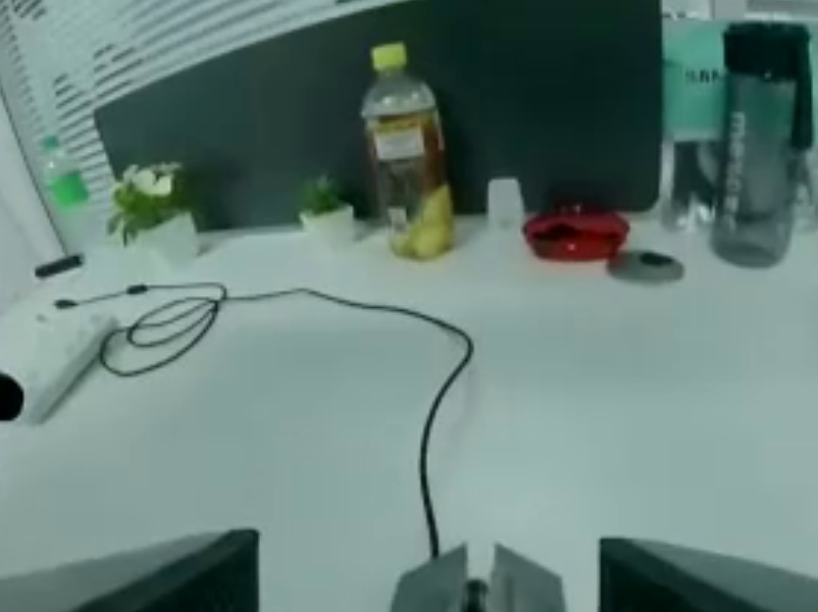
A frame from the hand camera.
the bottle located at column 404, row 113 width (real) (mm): 64
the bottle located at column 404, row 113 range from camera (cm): 36.5
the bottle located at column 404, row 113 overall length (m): 0.199
